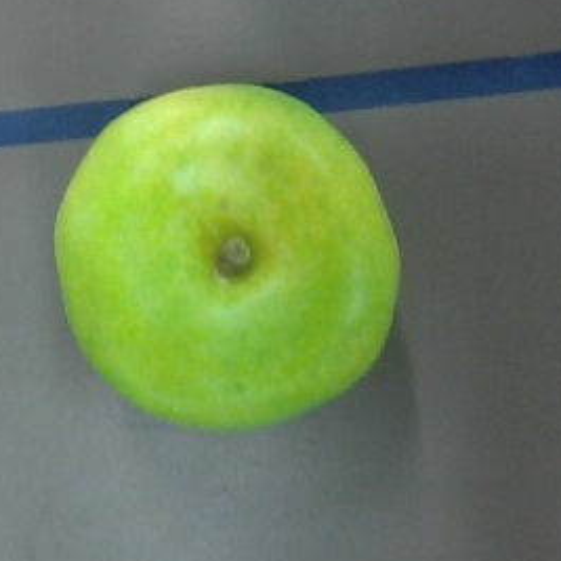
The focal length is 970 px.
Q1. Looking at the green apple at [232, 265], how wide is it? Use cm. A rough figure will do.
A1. 8

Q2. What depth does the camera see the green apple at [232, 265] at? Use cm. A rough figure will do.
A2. 21

